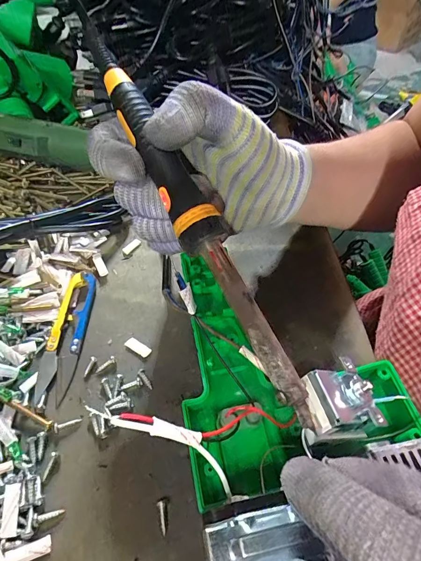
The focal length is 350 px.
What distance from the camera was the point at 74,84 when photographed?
419 millimetres

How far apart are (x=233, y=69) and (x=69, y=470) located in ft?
1.44

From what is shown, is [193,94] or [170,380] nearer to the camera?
[193,94]

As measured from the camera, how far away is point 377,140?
0.993 feet

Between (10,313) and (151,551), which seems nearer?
(151,551)

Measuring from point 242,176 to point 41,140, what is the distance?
0.23 m

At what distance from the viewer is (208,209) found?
0.564 ft

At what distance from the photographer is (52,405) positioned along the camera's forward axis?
21.1 centimetres

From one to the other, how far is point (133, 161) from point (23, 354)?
148mm

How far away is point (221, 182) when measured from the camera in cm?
21.3

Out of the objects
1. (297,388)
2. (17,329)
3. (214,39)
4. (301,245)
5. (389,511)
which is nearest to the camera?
(389,511)

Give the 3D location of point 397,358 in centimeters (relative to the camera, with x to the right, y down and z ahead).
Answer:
(11.7, 4.9, 21.8)

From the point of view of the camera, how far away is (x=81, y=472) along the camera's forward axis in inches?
7.37

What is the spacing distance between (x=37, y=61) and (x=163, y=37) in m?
0.15

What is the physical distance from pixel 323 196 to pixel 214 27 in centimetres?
29.2

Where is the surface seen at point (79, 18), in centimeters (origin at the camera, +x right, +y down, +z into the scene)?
(-15.5, -30.9, 41.3)

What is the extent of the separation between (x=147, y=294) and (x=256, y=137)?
0.14m

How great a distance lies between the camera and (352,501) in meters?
0.10

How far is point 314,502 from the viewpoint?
111 mm

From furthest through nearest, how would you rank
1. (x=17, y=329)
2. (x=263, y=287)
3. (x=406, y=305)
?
(x=263, y=287) > (x=17, y=329) > (x=406, y=305)

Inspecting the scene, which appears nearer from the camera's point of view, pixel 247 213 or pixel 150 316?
pixel 247 213

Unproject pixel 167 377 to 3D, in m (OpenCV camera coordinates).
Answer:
(-0.028, 0.062, 0.224)

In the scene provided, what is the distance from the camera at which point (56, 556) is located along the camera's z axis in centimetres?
16.4
